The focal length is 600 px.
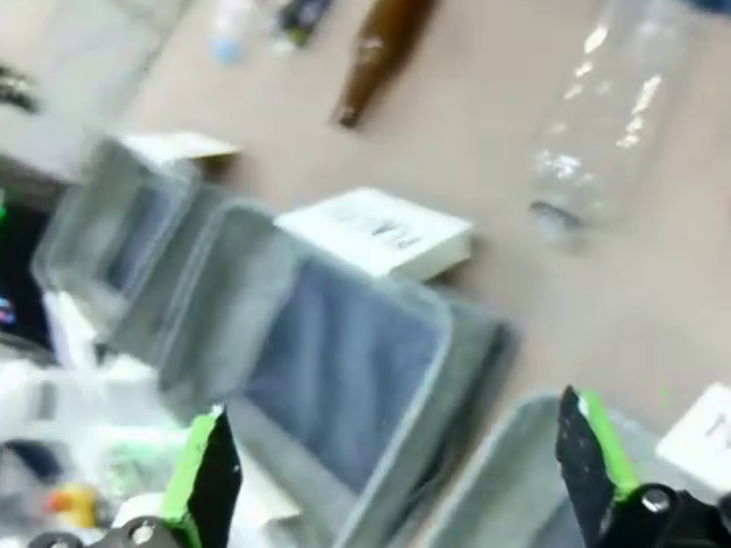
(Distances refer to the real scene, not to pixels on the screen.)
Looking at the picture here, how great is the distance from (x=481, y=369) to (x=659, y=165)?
21.9cm

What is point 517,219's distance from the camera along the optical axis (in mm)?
504

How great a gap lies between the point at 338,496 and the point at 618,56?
0.469 meters

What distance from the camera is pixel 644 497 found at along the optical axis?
95 mm

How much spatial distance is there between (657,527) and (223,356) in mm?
587

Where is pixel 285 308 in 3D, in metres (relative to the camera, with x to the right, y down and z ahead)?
(-0.084, 0.036, 0.624)

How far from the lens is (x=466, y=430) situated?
0.464 m

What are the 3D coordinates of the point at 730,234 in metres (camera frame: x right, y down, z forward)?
(0.269, -0.030, 0.386)

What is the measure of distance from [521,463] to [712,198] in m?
0.246

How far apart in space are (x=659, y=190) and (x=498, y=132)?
0.170 meters

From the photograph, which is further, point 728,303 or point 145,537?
point 728,303

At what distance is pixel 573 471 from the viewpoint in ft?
0.424

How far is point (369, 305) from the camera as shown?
0.555m

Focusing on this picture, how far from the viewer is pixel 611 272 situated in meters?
0.438

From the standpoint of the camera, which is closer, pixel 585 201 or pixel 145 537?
pixel 145 537

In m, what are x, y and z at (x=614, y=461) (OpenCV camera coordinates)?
(0.050, 0.037, 0.109)

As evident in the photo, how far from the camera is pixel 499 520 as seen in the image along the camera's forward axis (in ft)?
1.205

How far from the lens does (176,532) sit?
0.099 metres

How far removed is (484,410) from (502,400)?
0.017 m

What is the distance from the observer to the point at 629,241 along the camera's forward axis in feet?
1.440
